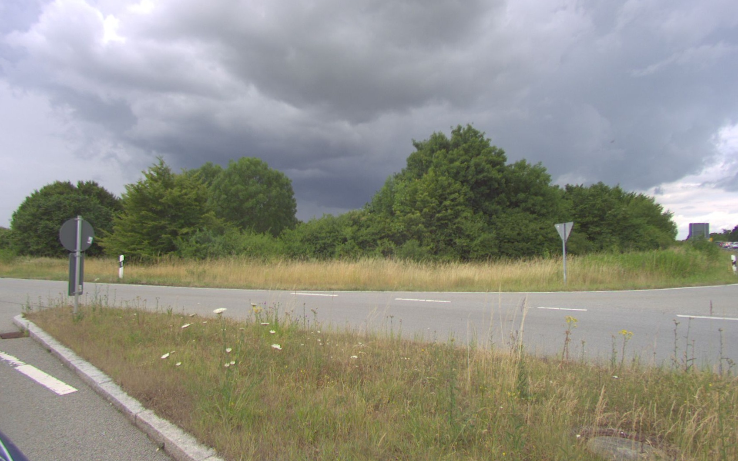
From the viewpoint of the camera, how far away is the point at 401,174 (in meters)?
33.9

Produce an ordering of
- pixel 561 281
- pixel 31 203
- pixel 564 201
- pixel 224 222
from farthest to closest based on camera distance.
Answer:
1. pixel 31 203
2. pixel 564 201
3. pixel 224 222
4. pixel 561 281

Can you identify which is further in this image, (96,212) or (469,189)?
(96,212)

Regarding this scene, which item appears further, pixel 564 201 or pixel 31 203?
pixel 31 203

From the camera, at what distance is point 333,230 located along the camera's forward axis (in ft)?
90.8

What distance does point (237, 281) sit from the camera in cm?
1743

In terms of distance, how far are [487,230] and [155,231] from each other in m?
20.7

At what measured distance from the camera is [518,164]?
32.8 metres

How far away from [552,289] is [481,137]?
1990 centimetres

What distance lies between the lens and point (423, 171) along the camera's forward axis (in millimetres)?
33517

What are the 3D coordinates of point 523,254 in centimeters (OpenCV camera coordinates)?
(976, 145, 2808)

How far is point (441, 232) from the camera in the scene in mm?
27533

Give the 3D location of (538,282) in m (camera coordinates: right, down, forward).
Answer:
(5.79, 1.71, 15.21)

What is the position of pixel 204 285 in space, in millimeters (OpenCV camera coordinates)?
(-5837, 1911, 15142)

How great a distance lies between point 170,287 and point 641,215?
3623cm

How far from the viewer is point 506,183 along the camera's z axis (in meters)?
32.5

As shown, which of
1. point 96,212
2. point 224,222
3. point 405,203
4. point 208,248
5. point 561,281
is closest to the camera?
point 561,281

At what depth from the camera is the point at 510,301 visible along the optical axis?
11216mm

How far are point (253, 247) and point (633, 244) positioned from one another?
27930 mm

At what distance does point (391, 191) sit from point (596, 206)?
59.4 ft

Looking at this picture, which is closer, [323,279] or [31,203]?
[323,279]

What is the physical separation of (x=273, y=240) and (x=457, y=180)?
42.5 ft

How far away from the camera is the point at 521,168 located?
106 ft
